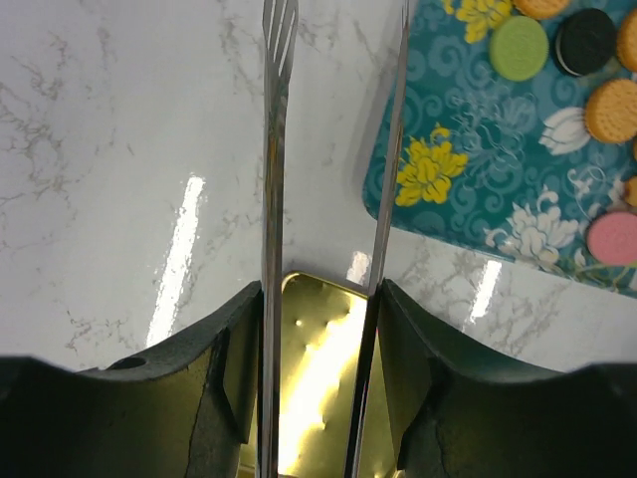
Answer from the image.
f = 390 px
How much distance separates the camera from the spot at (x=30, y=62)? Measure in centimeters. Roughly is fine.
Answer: Approximately 25 cm.
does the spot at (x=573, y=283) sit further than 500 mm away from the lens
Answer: no
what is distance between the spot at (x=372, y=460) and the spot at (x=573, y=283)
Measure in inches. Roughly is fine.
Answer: That's roughly 9 in.
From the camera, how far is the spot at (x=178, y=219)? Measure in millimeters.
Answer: Depth: 276 mm.
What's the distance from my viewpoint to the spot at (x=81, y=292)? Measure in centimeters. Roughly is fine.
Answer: 27 cm.
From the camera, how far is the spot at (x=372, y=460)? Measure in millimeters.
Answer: I'd estimate 333 mm.
